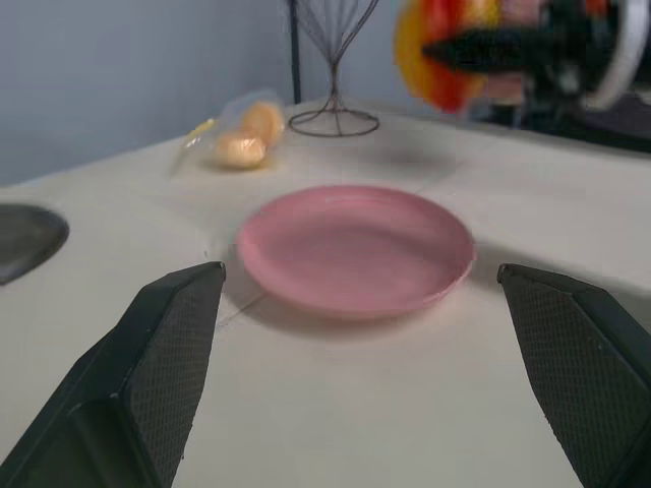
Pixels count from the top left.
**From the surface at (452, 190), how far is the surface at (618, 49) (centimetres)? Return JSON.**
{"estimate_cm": 25.0}

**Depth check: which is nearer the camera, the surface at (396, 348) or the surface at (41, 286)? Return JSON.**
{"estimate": "surface at (396, 348)"}

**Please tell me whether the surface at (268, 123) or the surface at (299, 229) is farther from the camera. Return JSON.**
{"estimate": "surface at (268, 123)"}

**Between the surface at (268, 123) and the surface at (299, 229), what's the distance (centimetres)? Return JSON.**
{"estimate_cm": 21.3}

